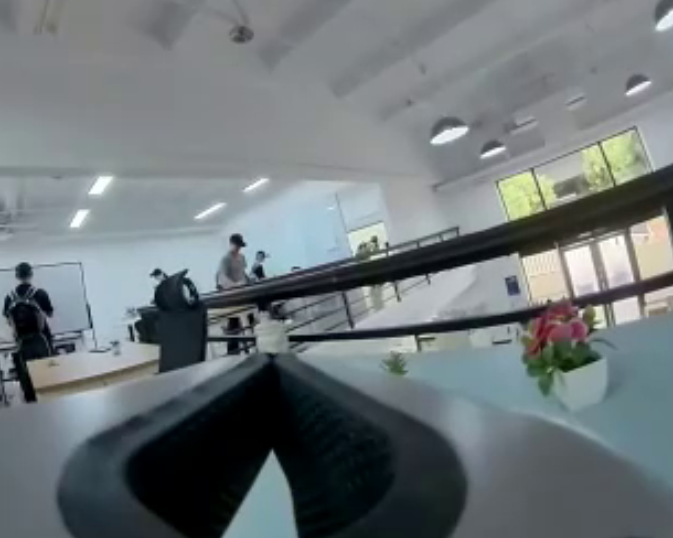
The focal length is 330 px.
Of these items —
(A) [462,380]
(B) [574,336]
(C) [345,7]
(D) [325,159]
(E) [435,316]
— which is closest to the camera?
(B) [574,336]

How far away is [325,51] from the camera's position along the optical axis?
3.67 meters

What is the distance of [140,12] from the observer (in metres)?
2.03

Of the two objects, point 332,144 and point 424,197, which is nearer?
point 332,144

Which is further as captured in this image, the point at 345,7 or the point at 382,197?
the point at 382,197

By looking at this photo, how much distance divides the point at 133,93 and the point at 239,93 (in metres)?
1.27

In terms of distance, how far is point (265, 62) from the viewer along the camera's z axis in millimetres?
3505

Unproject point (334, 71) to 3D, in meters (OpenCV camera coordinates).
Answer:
(0.041, -2.782, 4.200)

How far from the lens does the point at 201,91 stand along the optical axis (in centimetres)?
285.5

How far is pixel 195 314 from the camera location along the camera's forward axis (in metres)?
1.27

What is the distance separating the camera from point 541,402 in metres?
0.50

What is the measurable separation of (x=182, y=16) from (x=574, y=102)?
616.9 cm

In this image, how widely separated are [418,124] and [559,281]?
14.307 ft

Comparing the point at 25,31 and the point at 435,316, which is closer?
the point at 25,31

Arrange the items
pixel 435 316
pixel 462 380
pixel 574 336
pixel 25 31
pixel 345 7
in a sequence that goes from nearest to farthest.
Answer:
pixel 574 336
pixel 462 380
pixel 25 31
pixel 345 7
pixel 435 316

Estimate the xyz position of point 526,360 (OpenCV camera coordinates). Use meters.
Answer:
(0.267, 0.137, 0.463)

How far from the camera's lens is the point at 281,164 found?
11.846ft

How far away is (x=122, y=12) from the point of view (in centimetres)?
193.5

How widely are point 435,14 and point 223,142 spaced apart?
319.7cm

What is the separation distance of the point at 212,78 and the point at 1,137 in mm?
2181

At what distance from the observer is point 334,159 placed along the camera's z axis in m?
4.38

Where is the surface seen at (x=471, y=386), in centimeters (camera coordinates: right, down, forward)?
(25.5, 22.8, 63.6)

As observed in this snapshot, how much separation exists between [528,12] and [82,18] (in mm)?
5427
